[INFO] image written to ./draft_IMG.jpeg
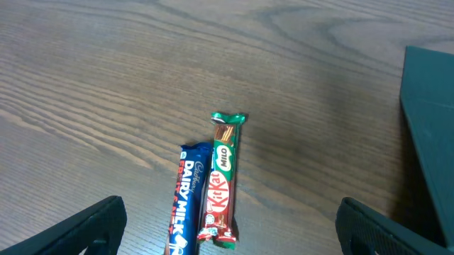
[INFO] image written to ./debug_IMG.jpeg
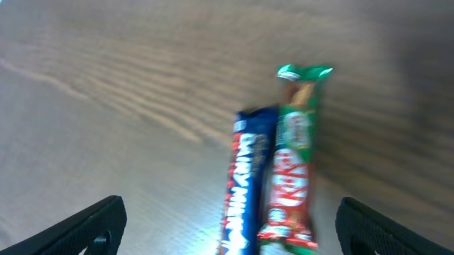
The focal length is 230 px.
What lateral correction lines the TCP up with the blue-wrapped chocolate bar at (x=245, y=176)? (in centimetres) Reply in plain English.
Should be 1.4 centimeters right.
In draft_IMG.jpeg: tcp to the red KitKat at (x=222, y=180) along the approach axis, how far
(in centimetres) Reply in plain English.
12.0 centimeters ahead.
